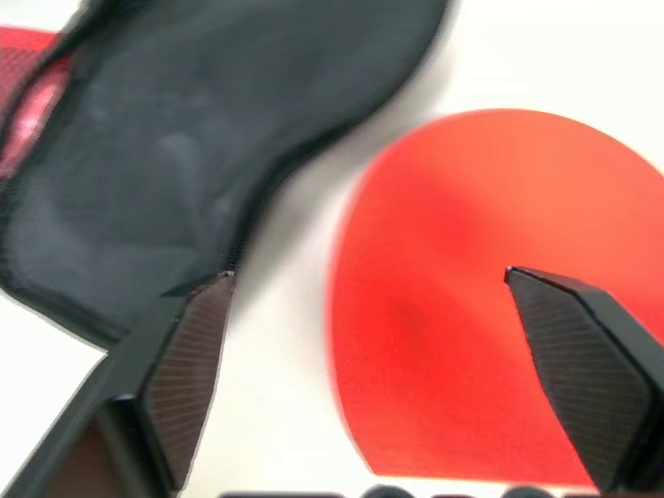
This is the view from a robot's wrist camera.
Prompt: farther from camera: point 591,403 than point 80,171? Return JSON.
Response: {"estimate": false}

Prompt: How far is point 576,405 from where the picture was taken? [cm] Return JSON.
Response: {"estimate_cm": 7.5}

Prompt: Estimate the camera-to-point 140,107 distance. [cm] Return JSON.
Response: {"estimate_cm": 19.5}

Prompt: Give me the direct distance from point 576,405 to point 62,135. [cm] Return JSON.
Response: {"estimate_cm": 22.5}

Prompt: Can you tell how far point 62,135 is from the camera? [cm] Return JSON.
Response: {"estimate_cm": 19.3}

